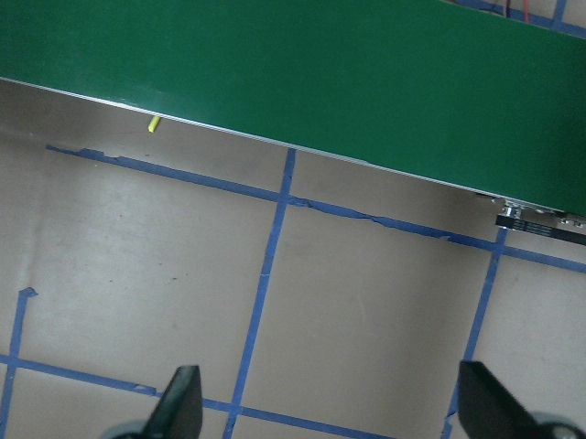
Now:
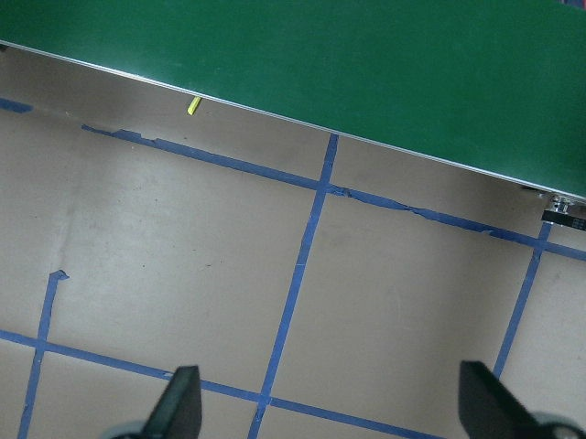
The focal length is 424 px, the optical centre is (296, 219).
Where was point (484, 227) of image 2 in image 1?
[442, 233]
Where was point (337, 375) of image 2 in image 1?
[305, 382]
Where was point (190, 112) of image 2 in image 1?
[151, 130]
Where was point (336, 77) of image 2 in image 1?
[285, 93]
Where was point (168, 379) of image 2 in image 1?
[138, 391]
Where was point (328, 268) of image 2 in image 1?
[292, 278]
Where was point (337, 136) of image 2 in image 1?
[295, 150]
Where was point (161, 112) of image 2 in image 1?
[123, 131]
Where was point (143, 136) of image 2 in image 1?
[106, 154]
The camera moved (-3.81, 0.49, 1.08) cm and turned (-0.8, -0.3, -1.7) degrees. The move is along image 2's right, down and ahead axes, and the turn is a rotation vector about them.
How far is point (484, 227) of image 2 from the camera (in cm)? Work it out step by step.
Match in image 1: (442, 233)
Lens distortion: small
Corrected for the turn = (442, 233) rotated by (0.8, 0.3, 1.7) degrees = (444, 231)
Shift in x = 444 - 484 = -40 px
Pixels from centre = 444 - 296 = 148 px
Depth = (focal length * move right - pixels from centre * move ahead) / shift = (424 * (-3.81) - 148 * 1.08) / (-40) = (-1615.44 - 159.84) / (-40) = -1775.28 / (-40) = 44.4 cm
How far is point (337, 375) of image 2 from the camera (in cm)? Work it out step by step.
Match in image 1: (305, 382)
Lens distortion: small
Corrected for the turn = (305, 382) rotated by (0.8, 0.3, 1.7) degrees = (302, 375)
Shift in x = 302 - 337 = -35 px
Pixels from centre = 302 - 296 = 6 px
Depth = (focal length * move right - pixels from centre * move ahead) / shift = (424 * (-3.81) - 6 * 1.08) / (-35) = (-1615.44 - 6.48) / (-35) = -1621.92 / (-35) = 46.3 cm
